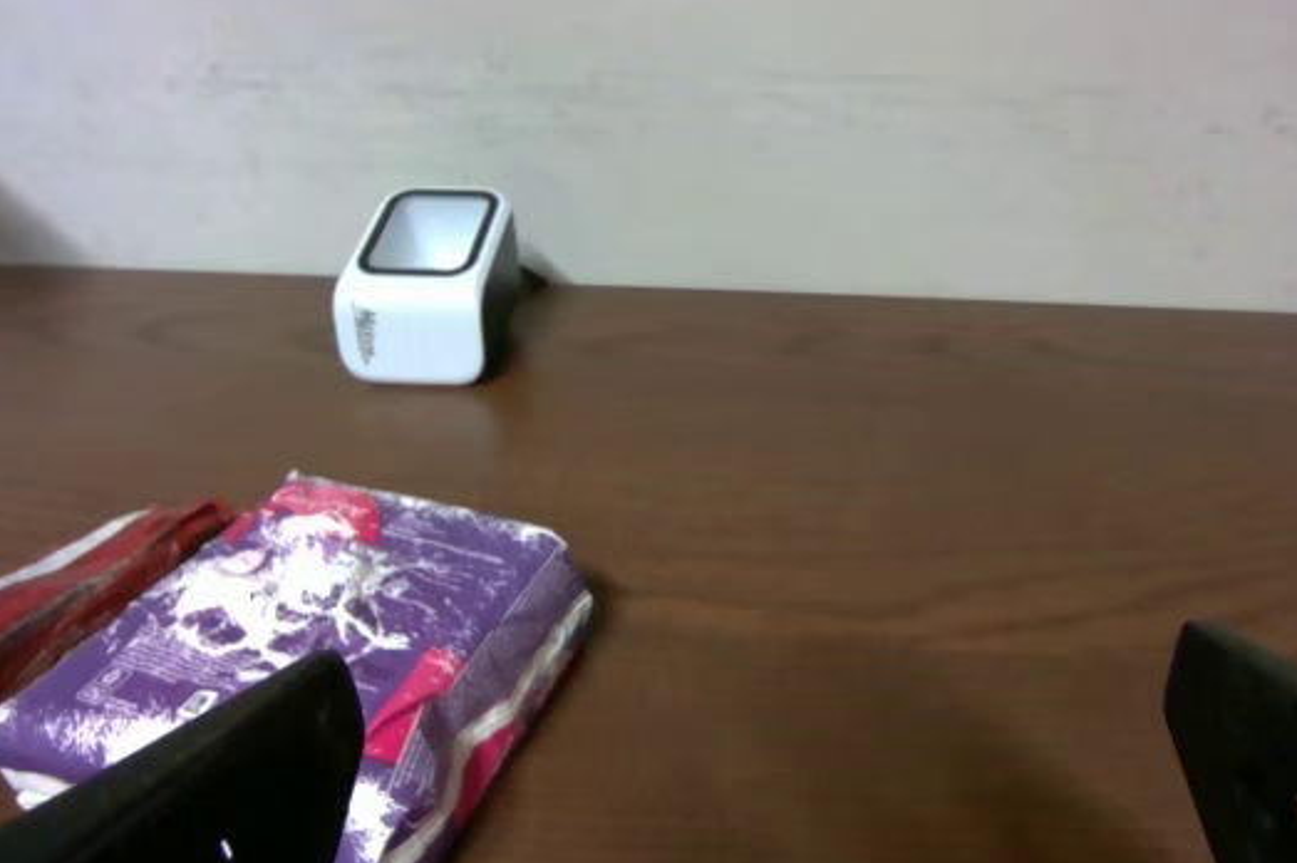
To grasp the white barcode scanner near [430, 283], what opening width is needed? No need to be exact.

Roughly 107 mm

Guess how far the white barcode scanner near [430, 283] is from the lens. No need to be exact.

Roughly 461 mm

